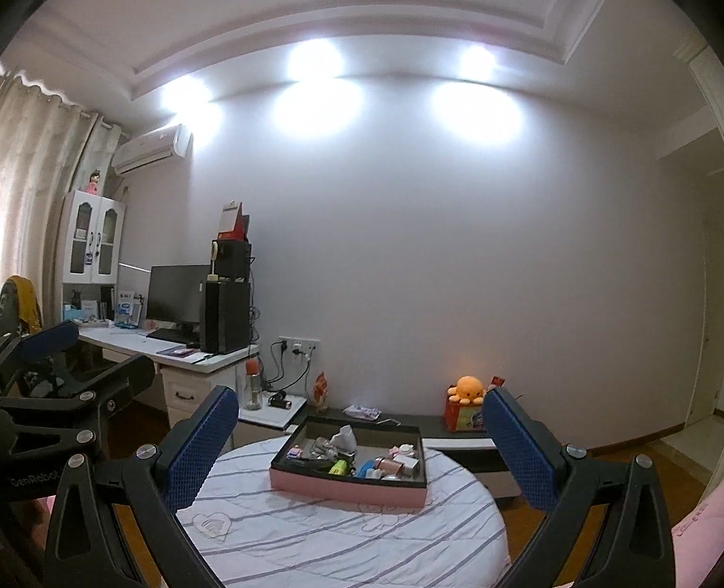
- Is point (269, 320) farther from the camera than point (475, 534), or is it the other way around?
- Point (269, 320)
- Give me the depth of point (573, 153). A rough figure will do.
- Roughly 1.4 m
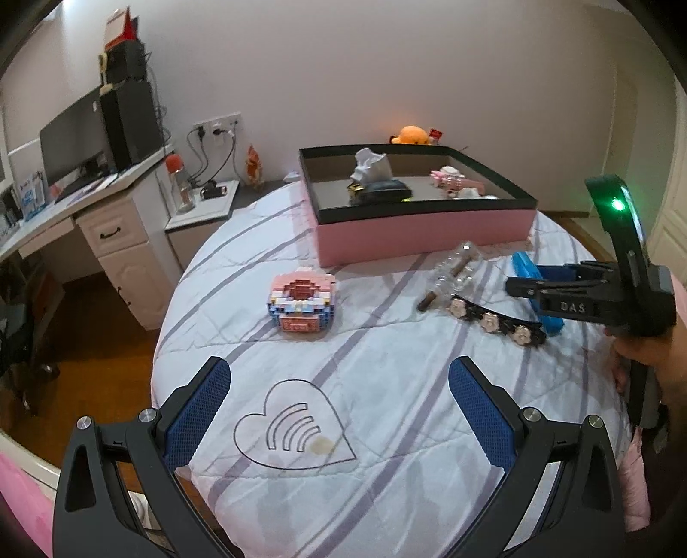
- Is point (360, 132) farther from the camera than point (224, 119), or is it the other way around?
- Point (360, 132)
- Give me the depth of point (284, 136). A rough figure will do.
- Roughly 1.1 m
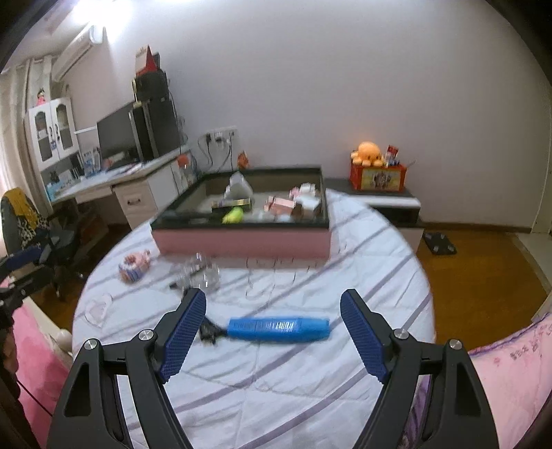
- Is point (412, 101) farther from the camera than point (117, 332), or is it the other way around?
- Point (412, 101)
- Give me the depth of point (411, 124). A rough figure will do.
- Roughly 1.0 m
